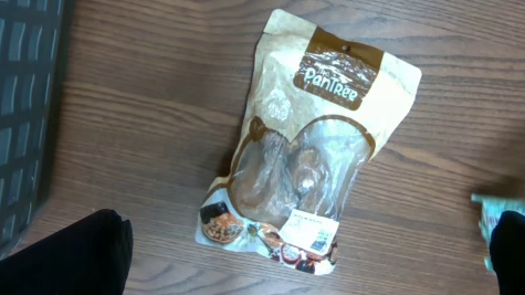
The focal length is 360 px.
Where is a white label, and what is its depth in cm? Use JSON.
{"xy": [308, 231], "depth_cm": 32.8}
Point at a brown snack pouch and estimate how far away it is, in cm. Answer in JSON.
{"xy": [333, 87], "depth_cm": 33.3}
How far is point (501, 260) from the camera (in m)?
0.090
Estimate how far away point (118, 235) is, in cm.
9.1
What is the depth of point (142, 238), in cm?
35.4
